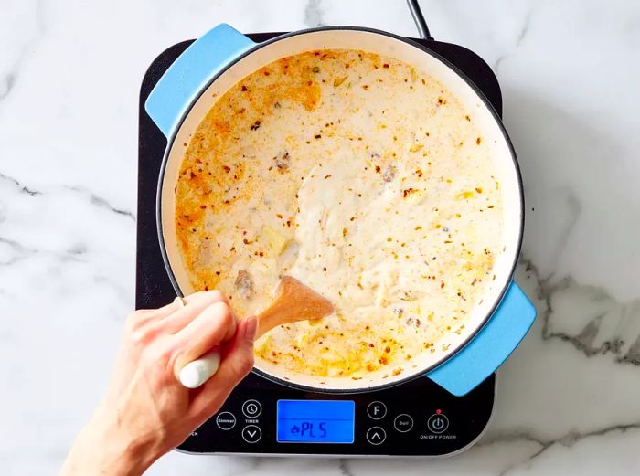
Query: How far into the scene is the black cooktop surface @ (314, 413), counting from the camera? Spell it out.
Result: thirty-four inches
Query: Give your best guess for how wide the black cooktop surface @ (314, 413) is. Spell it out.
Result: thirteen inches
Query: Depth estimate for the white enameled pot, please. Spell it out.
Result: thirty-three inches
Query: How wide does the white enameled pot measure? Spell it out.
Result: ten inches
